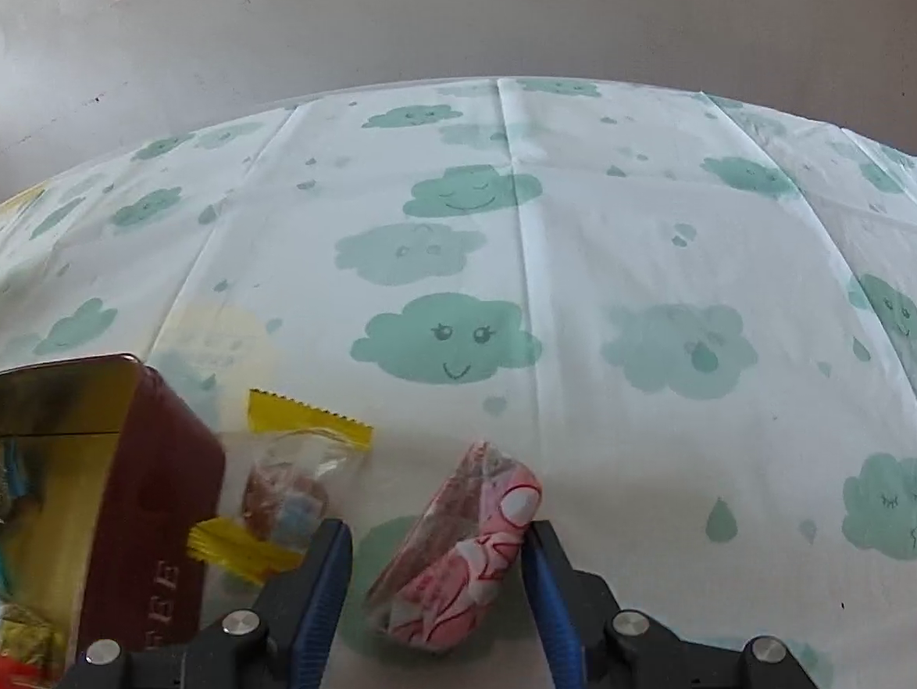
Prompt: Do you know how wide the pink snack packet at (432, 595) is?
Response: roughly 24mm

